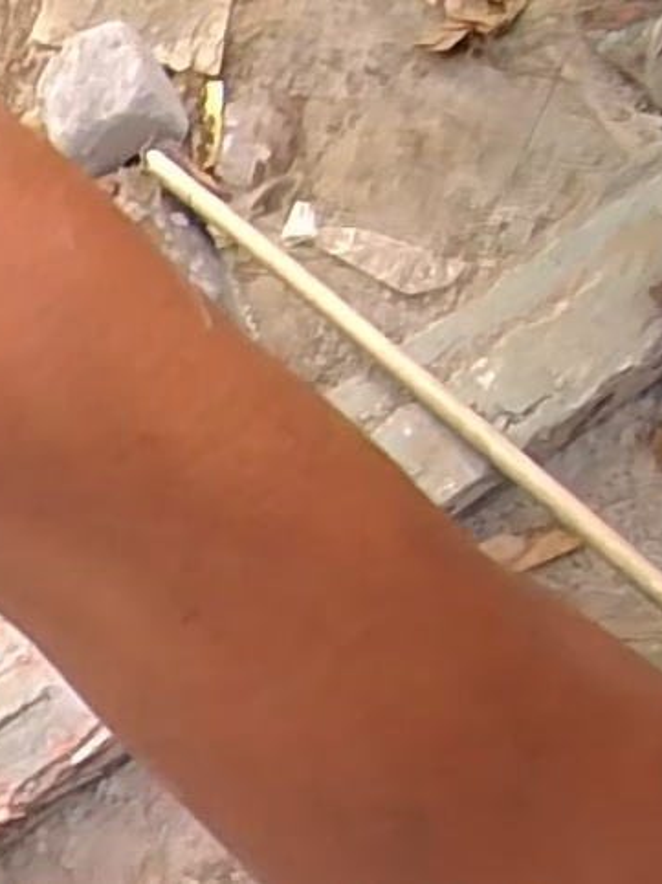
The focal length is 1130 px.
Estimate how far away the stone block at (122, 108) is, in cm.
91.8
